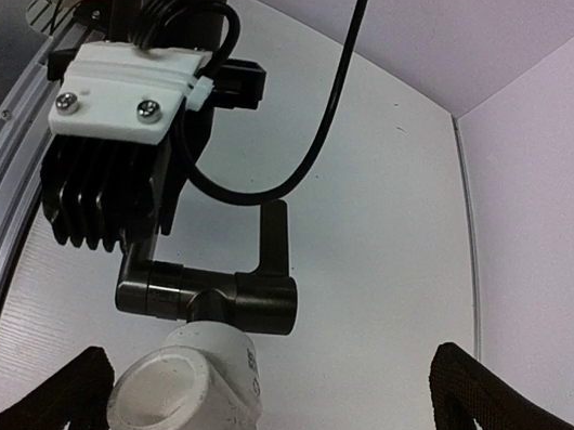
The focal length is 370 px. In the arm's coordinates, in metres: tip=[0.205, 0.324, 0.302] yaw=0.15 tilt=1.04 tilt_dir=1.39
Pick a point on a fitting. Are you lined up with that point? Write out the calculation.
Fitting: at (188, 392)
Spot straight below the gripper: (240, 367)
Error right in the picture ≈ -0.020 m
Error up in the picture ≈ -0.008 m
Picture right, in the arm's axes = (cos(yaw), sin(yaw)) = (cos(0.15), sin(0.15)) = (0.989, 0.149)
Picture up, in the arm's axes = (-sin(yaw), cos(yaw)) = (-0.149, 0.989)
Move = error right · picture right + error up · picture up = -0.020 · (0.989, 0.149) + (-0.008) · (-0.149, 0.989) = (-0.019, -0.011) m
New position = tip + move = (0.205, 0.324) + (-0.019, -0.011) = (0.186, 0.313) m
Length of the move = √((-0.019)² + (-0.011)²) = 0.022 m
Lined up (within 0.02 m)? 0.022 ≥ 0.02, so no
